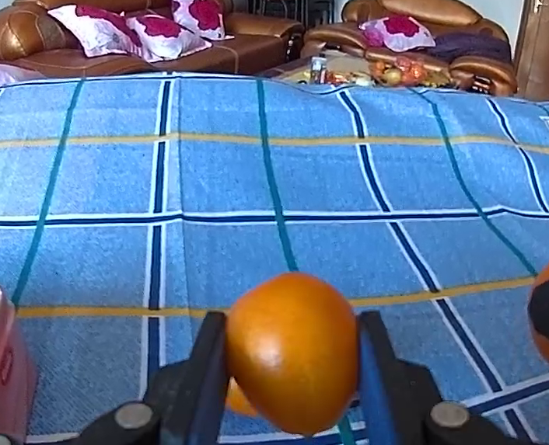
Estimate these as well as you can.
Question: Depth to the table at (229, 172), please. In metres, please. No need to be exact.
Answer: approximately 0.33 metres

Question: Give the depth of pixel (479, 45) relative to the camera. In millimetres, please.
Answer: approximately 3057 millimetres

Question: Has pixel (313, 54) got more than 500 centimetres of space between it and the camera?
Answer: nope

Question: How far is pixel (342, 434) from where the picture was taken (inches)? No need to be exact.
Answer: approximately 7 inches

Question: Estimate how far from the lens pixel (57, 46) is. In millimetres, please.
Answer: approximately 2012 millimetres

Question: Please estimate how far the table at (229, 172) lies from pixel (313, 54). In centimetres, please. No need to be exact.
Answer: approximately 301 centimetres

